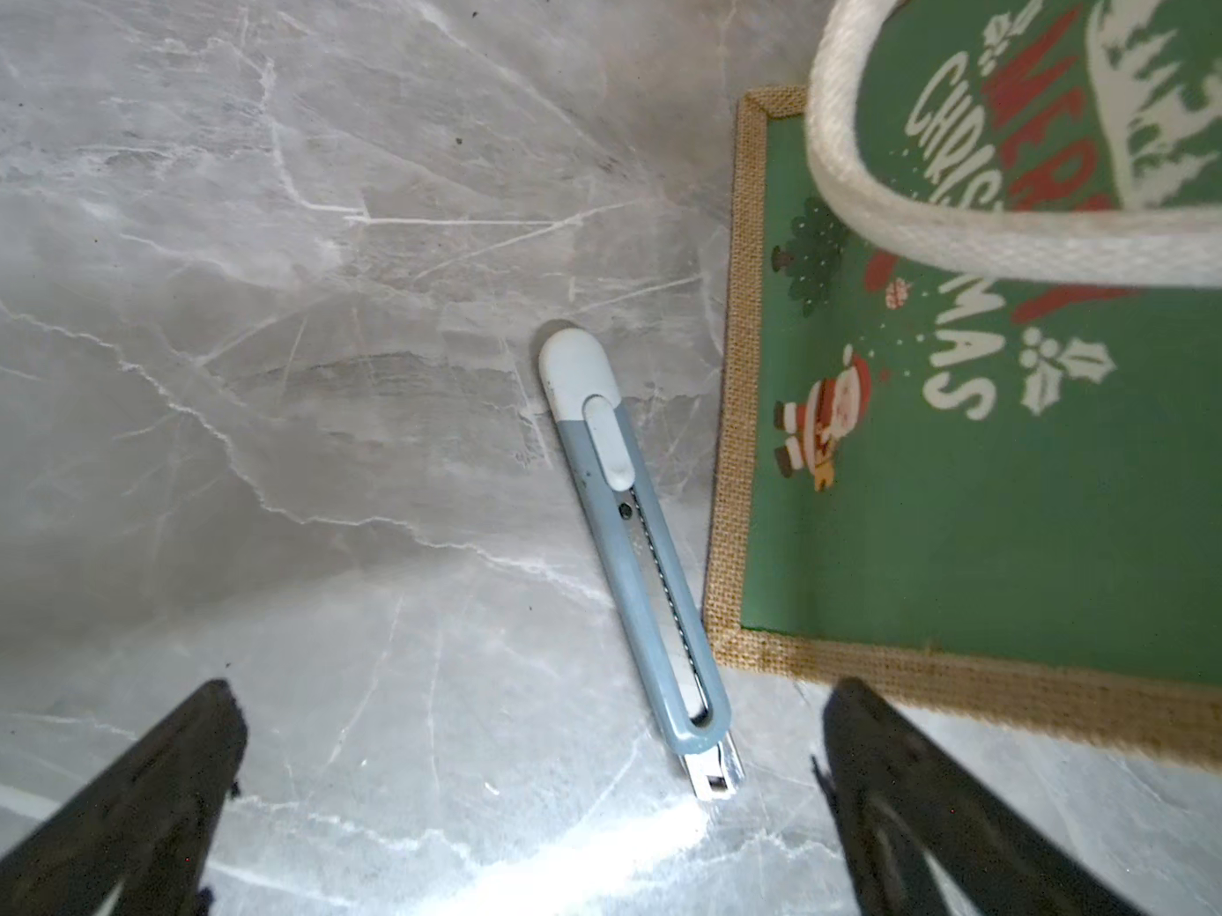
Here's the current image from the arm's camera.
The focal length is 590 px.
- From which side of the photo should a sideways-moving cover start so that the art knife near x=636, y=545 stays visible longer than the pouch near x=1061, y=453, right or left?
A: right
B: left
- A: right
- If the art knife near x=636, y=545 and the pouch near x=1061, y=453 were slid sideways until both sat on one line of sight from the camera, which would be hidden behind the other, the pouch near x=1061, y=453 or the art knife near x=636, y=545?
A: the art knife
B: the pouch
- A: the art knife
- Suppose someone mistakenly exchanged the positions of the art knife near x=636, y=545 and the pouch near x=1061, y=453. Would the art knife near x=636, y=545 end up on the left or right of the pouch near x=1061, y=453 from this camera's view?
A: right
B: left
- A: right
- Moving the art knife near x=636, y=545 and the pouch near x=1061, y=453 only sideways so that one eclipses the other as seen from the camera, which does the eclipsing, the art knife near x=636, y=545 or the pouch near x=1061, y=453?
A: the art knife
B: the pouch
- B: the pouch
